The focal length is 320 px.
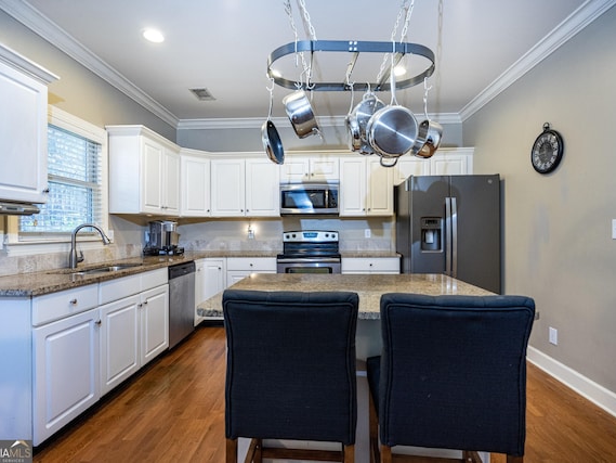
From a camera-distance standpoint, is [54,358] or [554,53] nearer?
[54,358]

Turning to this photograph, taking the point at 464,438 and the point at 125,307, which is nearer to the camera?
the point at 464,438

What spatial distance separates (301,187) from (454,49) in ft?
6.66

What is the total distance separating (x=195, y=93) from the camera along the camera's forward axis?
3.53 meters

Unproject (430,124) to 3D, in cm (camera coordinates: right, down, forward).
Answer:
(71, -62, 187)

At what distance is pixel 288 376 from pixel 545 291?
255 cm

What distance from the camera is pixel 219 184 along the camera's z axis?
408 centimetres

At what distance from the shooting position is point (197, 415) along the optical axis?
6.77ft

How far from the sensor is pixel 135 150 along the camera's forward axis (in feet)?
10.1

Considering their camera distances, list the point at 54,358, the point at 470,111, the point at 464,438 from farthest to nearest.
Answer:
the point at 470,111 > the point at 54,358 > the point at 464,438

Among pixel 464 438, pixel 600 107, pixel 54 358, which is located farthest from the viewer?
pixel 600 107

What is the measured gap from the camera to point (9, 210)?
1.81 meters

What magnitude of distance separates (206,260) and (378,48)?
9.92 feet

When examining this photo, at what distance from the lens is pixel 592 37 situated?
85.2 inches

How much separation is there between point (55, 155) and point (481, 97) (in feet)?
13.4

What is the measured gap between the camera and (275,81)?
1710mm

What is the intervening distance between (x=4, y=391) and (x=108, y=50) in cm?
252

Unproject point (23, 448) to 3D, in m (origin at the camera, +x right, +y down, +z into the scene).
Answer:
(-1.44, 1.09, 1.63)

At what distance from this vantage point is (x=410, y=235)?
3.24 m

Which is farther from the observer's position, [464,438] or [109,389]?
[109,389]

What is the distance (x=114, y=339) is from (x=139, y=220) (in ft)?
5.57

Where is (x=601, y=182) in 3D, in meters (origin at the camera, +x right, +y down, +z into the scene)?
(1.91, -0.32, 2.08)

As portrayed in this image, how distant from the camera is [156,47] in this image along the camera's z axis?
8.59 feet
